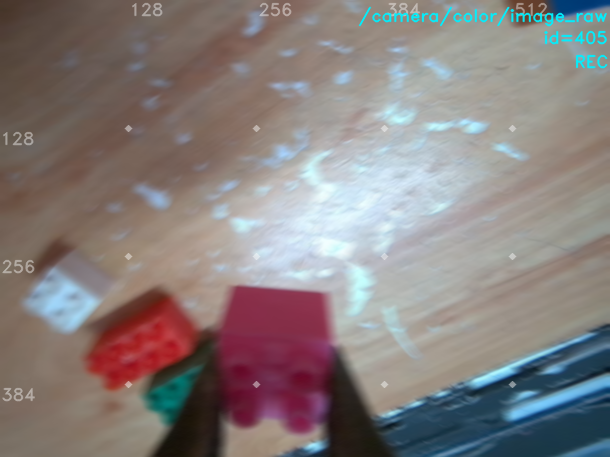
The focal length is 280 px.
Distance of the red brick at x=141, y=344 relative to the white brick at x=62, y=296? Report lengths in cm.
5.2 cm.

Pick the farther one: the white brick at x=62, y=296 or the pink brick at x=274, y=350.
The white brick.

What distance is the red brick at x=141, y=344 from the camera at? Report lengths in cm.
17.3 cm.

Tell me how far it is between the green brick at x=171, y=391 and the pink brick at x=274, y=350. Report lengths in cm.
15.0 cm.

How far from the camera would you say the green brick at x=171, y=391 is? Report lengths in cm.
18.8 cm.

